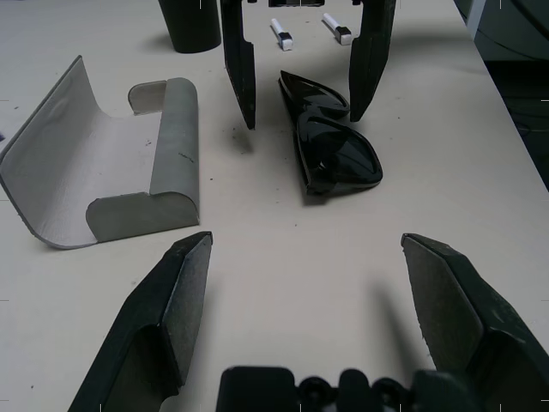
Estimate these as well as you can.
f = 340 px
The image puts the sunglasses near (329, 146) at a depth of 0.20 meters.
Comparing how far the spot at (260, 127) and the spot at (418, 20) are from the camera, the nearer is the spot at (260, 127).
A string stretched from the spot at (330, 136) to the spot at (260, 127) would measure 0.07 meters.
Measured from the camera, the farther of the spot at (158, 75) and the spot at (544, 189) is the spot at (158, 75).
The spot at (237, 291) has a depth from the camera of 0.15 meters.
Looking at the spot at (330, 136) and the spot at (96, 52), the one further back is the spot at (96, 52).
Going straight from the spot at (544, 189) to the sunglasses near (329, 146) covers 0.12 meters.
